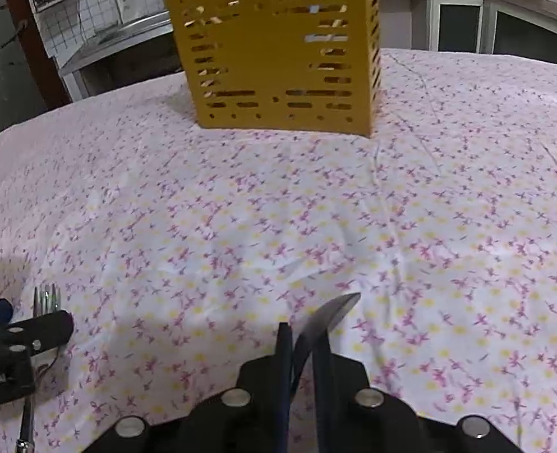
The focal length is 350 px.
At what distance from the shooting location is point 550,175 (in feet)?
0.600

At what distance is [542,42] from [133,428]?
1462 millimetres

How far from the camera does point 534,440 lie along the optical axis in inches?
3.39

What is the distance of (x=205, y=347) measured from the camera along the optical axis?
14.6 cm

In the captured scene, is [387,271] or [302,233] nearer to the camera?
[387,271]

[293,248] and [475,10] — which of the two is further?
[475,10]

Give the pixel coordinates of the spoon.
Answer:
[327,322]

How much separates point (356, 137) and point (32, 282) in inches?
10.13

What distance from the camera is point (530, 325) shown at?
0.120 m

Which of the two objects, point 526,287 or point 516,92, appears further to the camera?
point 516,92

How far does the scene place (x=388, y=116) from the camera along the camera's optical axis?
0.259 meters

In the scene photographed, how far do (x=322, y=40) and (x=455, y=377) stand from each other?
21.2cm

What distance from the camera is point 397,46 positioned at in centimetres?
112.3

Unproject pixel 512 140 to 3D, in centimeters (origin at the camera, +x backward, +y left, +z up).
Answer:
(-21.6, -17.8, 6.9)

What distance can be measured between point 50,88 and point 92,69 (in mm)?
629

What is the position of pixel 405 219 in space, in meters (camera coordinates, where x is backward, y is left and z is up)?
(-0.179, -0.069, 0.004)

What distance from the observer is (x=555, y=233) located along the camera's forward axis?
15.1 centimetres

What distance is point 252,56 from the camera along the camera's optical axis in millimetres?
234
